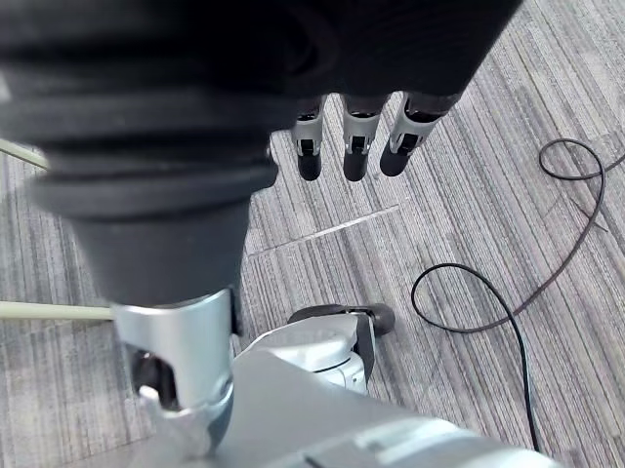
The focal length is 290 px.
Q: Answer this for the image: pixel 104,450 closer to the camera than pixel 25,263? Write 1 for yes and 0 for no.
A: 1
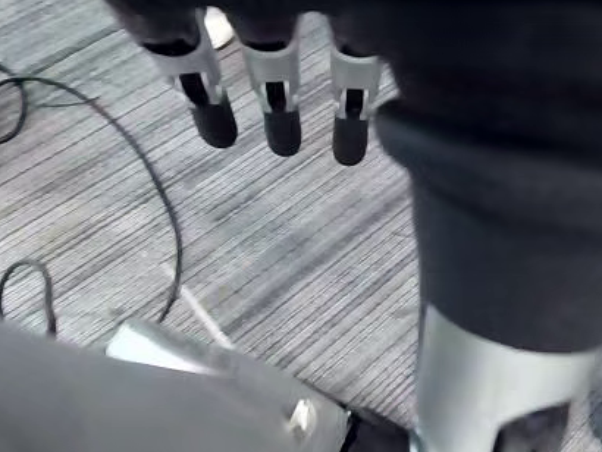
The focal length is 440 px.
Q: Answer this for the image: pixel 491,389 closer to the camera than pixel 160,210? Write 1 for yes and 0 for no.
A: 1
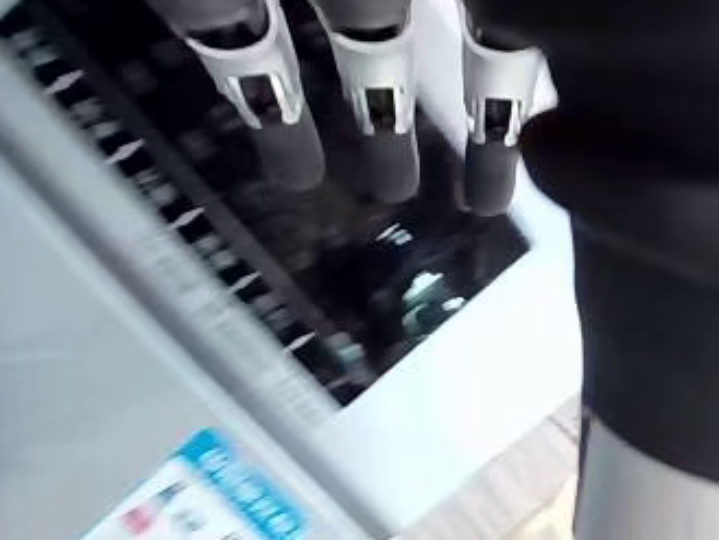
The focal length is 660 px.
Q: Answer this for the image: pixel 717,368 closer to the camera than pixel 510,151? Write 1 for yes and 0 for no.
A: 1
